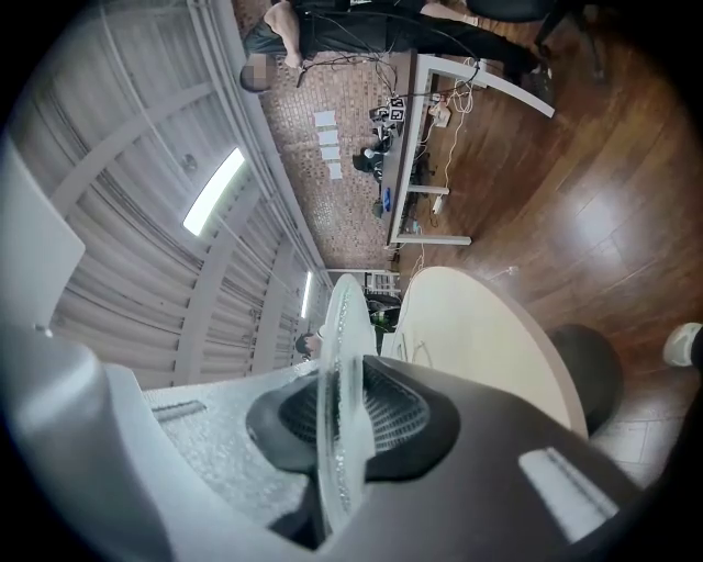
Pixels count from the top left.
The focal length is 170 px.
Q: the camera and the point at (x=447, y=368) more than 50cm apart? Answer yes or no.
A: No
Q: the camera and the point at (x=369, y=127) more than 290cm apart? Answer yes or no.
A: No
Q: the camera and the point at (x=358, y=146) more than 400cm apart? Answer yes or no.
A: No
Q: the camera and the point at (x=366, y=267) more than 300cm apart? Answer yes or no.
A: Yes
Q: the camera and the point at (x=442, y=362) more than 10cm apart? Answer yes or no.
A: Yes
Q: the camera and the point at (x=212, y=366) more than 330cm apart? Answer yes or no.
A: No
